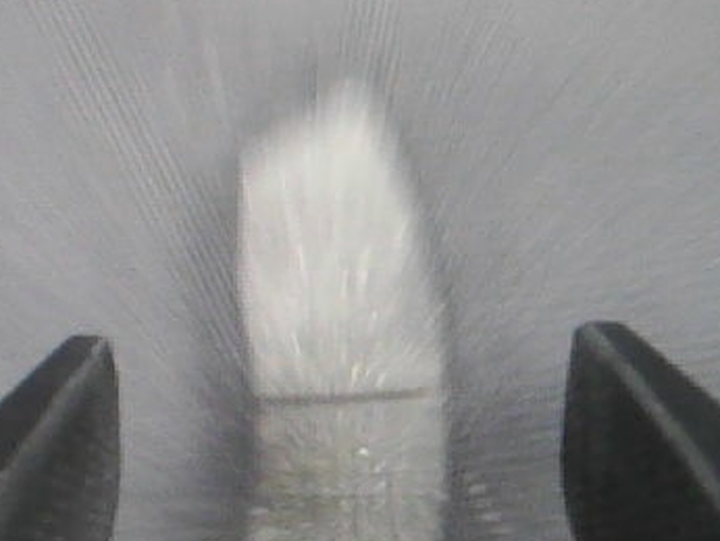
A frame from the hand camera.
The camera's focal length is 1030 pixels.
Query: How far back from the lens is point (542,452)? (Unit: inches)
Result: 7.1 inches.
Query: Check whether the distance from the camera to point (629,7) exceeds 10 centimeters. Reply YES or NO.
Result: YES.
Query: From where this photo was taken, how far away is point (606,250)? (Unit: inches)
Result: 7.3 inches.
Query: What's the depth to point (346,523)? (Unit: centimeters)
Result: 16.8 centimeters.
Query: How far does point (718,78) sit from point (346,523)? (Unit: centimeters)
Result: 10.3 centimeters.
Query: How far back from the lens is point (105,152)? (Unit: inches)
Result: 7.4 inches.
